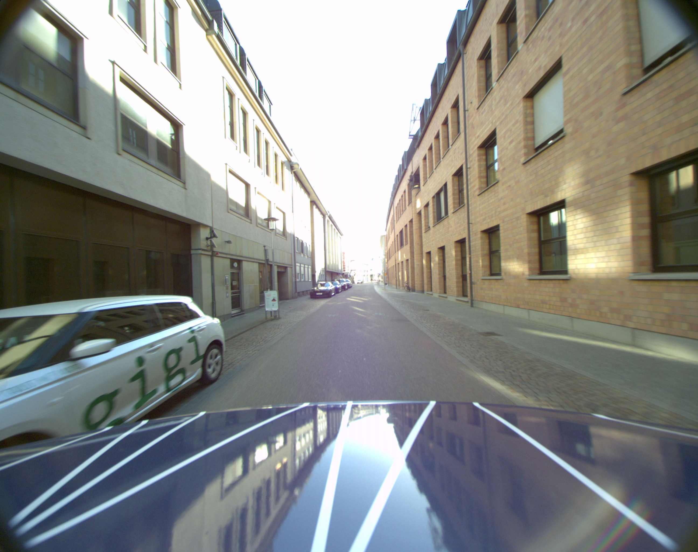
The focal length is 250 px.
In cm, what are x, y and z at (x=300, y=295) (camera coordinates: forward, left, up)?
(2320, 470, -159)

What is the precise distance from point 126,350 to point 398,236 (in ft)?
106

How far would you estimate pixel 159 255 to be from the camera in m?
7.95

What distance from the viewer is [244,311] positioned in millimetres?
12569

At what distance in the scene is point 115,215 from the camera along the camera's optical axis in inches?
259

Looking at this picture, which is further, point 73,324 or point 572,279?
point 572,279

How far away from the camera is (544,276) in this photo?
7671mm

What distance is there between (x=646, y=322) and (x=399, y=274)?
2872 cm

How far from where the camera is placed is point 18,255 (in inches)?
185

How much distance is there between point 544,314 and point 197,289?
1175 centimetres

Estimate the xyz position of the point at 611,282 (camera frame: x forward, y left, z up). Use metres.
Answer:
(5.31, -5.67, -0.07)

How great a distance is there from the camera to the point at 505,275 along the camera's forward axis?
29.9ft

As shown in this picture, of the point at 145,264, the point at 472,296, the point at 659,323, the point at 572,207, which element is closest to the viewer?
the point at 659,323

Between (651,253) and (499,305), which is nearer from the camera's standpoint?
(651,253)

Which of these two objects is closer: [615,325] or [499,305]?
[615,325]

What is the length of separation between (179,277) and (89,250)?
3181 millimetres

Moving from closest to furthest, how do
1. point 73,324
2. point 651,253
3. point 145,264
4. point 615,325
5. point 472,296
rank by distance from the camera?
1. point 73,324
2. point 651,253
3. point 615,325
4. point 145,264
5. point 472,296

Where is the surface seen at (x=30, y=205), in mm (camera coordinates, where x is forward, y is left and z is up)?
(4844, 6330, 1436)

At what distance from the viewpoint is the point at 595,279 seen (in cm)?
565

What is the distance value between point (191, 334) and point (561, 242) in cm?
924

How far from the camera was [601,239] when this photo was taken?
215 inches

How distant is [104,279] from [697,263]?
12424 millimetres

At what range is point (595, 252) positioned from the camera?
564cm
